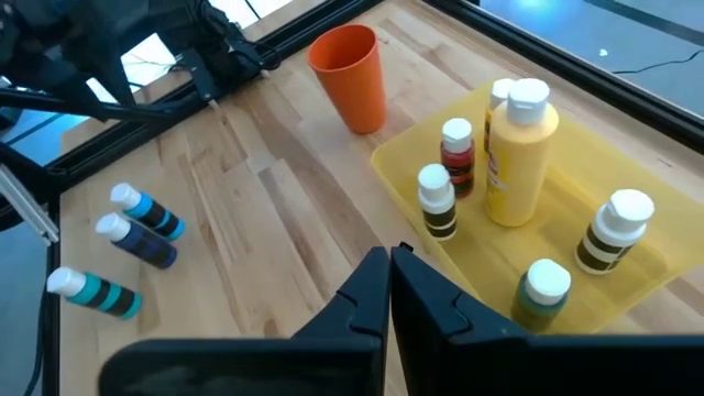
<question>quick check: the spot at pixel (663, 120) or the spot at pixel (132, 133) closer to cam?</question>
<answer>The spot at pixel (663, 120)</answer>
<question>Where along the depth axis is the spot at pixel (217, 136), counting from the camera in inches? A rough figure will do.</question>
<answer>About 23 in</answer>
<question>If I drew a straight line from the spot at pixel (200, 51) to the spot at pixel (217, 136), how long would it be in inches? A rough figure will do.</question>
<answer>About 6 in</answer>
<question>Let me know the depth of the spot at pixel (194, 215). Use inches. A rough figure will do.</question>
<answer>About 20 in</answer>
